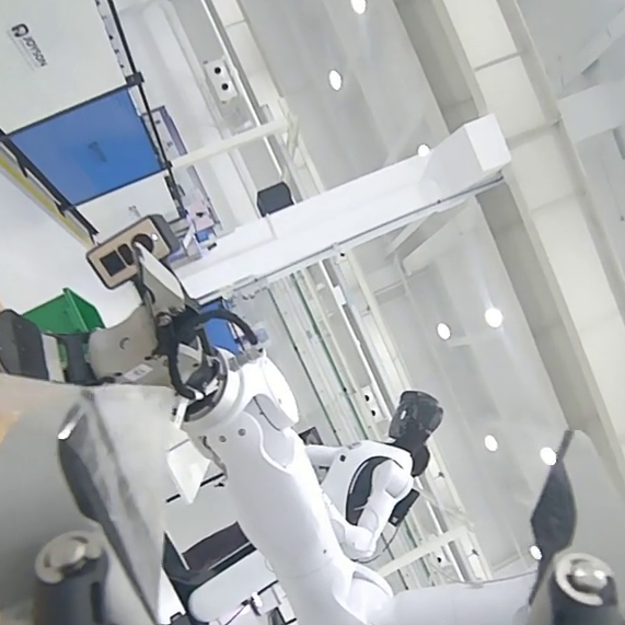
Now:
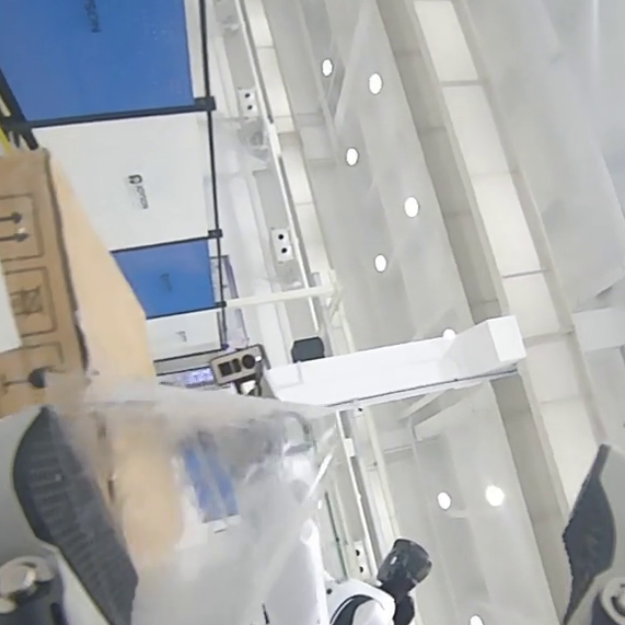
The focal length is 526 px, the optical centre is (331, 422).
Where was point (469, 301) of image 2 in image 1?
[440, 106]
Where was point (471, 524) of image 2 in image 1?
[473, 349]
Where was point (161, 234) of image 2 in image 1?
[73, 94]
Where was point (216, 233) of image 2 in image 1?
[135, 79]
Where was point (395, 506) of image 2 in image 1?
[395, 346]
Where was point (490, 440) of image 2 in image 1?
[484, 261]
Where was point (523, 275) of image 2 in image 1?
[498, 62]
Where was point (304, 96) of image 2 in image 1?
out of view
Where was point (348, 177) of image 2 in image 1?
out of view
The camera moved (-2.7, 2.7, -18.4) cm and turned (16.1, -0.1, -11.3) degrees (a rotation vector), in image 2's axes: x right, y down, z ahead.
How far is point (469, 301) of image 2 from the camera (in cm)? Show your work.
Match in image 1: (440, 106)
Lens distortion: too large to triangulate
Depth by eye ~ 665.4 cm
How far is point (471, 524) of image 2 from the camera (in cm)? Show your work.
Match in image 1: (473, 349)
Lens distortion: small
Corrected for the turn = (473, 349) rotated by (-16.1, 0.1, 11.3) degrees = (472, 527)
Parallax in y = 527 - 524 = 3 px, too small to triangulate
Depth by eye ~ 723.1 cm
